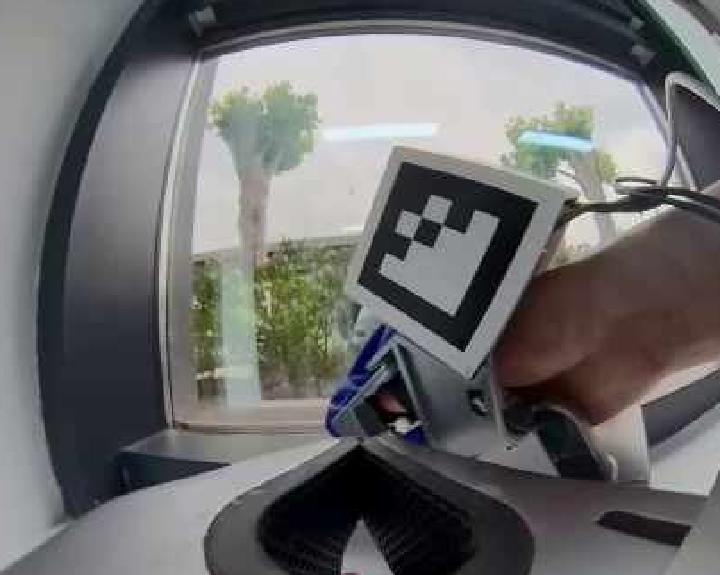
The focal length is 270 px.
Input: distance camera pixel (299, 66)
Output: About 36.3 cm
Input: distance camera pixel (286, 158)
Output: About 36.4 cm
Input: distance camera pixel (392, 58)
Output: About 36.1 cm
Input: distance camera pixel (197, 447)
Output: About 20.7 cm
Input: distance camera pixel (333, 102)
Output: About 36.3 cm
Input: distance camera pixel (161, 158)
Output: About 26.5 cm
